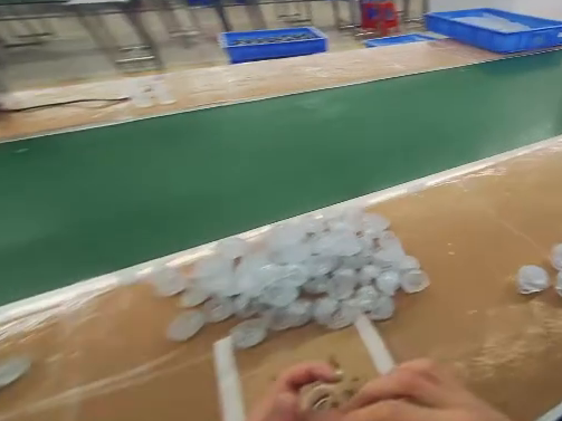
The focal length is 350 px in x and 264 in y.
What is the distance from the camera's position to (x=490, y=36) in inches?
42.22

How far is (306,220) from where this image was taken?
605mm

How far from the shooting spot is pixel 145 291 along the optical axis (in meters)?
0.592

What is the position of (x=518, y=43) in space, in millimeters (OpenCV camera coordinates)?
(891, -847, 1029)

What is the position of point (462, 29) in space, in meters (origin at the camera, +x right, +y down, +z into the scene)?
(0.732, -1.010, 1.179)

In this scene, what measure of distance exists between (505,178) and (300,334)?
449 millimetres

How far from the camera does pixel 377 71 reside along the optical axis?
3.500ft

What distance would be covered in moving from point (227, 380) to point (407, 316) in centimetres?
20.7

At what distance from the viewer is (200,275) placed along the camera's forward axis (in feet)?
1.882

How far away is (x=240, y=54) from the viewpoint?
2167mm

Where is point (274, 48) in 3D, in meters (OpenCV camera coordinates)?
(-0.081, -1.331, 2.094)

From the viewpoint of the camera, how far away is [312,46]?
1.946 metres

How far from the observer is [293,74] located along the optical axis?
3.954ft

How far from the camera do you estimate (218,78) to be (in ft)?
4.373
